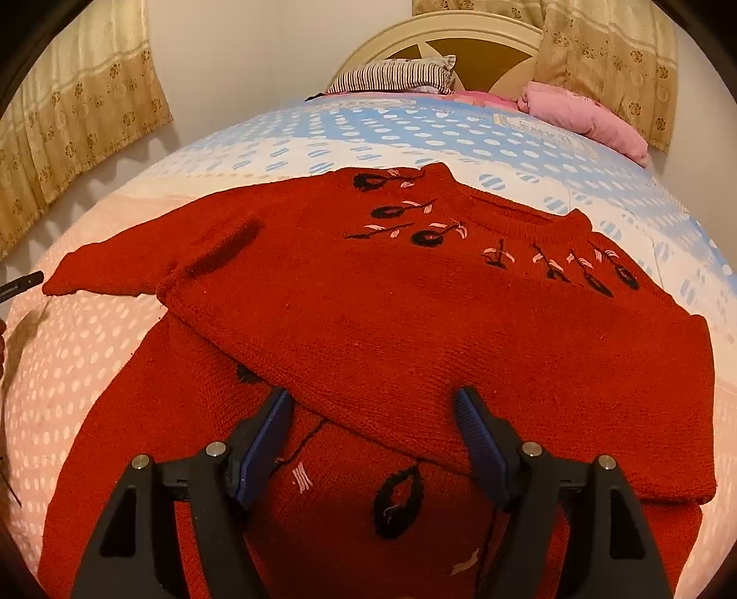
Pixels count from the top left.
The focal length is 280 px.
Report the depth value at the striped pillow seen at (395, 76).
Estimated at 980 mm.
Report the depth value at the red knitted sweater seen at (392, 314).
Estimated at 134 mm.
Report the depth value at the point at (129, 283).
Estimated at 174 mm.
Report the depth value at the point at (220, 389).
Estimated at 110 mm.
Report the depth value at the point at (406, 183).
Estimated at 232 mm.
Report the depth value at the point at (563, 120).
Estimated at 632 mm.
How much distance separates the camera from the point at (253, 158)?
Roughly 351 mm from the viewpoint.
